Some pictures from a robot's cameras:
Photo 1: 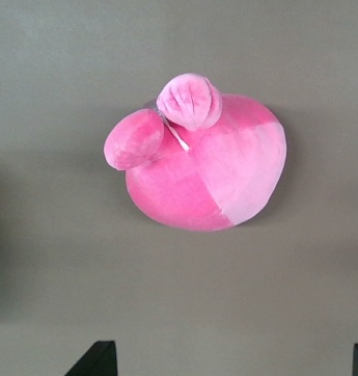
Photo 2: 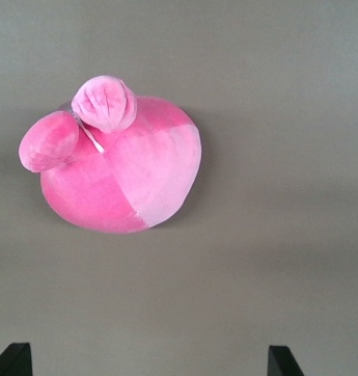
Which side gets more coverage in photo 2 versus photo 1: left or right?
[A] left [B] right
[B]

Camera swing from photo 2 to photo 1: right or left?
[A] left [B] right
[A]

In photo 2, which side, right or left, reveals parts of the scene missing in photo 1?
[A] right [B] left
[A]

